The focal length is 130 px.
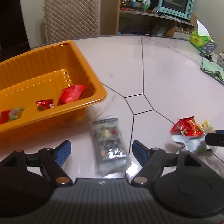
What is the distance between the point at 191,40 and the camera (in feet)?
1.892

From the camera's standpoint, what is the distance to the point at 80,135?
0.208 m

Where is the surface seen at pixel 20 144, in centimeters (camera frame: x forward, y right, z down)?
(18.3, -15.5, 5.6)

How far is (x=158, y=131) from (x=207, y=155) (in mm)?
119

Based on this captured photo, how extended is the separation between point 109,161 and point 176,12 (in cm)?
140.5

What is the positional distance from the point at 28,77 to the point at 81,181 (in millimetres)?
313

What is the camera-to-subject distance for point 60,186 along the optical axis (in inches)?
2.14

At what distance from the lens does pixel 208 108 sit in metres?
0.275

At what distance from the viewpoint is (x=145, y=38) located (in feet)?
1.679

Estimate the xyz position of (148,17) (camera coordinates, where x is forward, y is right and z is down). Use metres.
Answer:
(1.161, 0.433, -1.043)

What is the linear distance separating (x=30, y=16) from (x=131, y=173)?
1.373 metres

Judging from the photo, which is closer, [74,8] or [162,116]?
[162,116]

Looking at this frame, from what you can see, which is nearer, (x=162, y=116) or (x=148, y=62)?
(x=162, y=116)

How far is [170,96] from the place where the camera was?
0.286 m

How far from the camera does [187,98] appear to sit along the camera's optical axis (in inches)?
11.31

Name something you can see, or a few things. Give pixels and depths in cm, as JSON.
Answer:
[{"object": "grey packet", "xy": [109, 145], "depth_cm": 17.8}]

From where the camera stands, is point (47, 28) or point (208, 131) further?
point (47, 28)

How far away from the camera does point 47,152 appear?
0.090m
